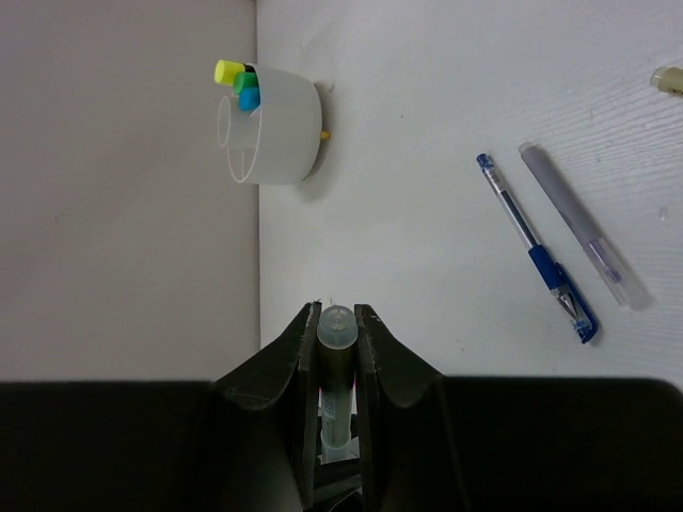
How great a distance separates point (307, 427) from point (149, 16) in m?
0.81

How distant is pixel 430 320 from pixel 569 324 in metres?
0.13

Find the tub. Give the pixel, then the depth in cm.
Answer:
(286,145), 50.1 cm

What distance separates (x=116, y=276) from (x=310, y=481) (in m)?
0.66

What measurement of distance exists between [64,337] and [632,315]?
27.53 inches

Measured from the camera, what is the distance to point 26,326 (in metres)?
0.60

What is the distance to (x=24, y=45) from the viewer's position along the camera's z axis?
23.90 inches

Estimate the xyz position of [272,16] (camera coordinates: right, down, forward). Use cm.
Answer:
(-11.1, -40.5, 71.1)

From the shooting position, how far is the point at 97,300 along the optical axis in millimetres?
645

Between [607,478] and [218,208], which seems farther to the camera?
[218,208]

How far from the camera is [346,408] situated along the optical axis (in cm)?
14.6

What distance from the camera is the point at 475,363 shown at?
1.058 ft

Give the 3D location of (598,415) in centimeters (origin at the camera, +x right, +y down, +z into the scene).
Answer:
(2.0, 1.2, 3.2)

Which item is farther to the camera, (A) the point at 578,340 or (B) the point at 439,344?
(B) the point at 439,344

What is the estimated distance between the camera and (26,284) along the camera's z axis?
1.969 ft

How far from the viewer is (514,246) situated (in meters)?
0.29

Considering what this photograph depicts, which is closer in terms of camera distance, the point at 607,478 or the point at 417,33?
the point at 607,478

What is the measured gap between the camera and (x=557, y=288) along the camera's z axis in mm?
256
